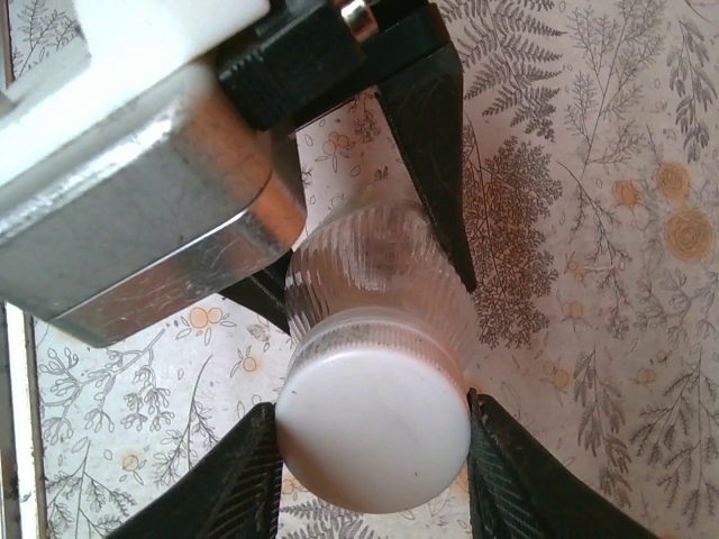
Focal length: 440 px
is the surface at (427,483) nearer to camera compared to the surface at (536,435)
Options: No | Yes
Yes
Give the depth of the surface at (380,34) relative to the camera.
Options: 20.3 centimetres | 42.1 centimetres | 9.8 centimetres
9.8 centimetres
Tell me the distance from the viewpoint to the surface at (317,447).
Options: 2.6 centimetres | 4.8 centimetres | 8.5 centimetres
8.5 centimetres
